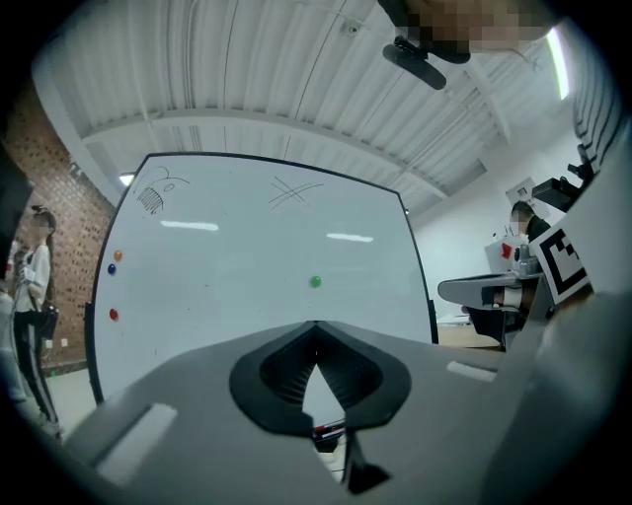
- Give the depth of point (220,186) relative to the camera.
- It's about 16.9 in away.
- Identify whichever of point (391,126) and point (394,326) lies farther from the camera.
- The farther one is point (391,126).
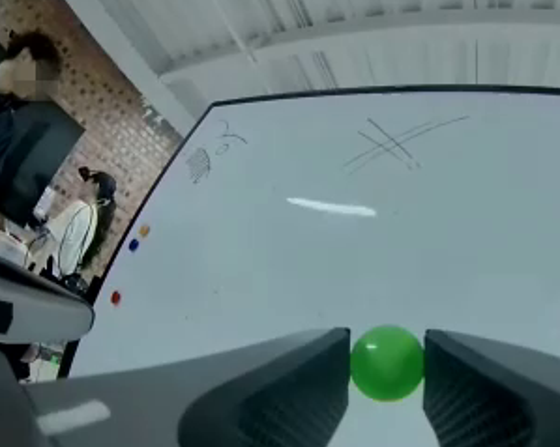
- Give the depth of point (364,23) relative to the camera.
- It's about 69.6 in away.
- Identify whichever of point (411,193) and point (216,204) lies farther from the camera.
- The farther one is point (216,204).
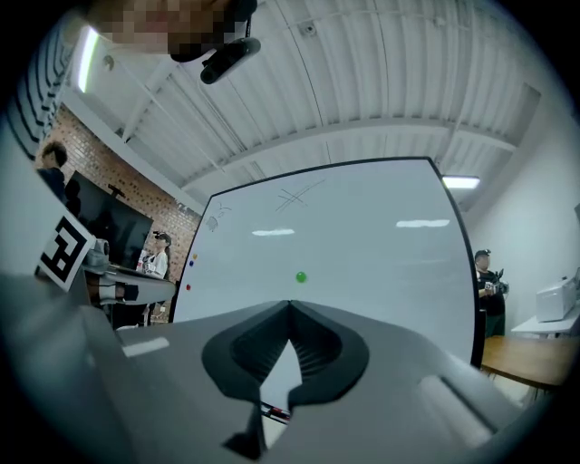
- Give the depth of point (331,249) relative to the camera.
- It's about 15.4 in away.
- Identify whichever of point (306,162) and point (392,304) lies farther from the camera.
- The farther one is point (306,162).
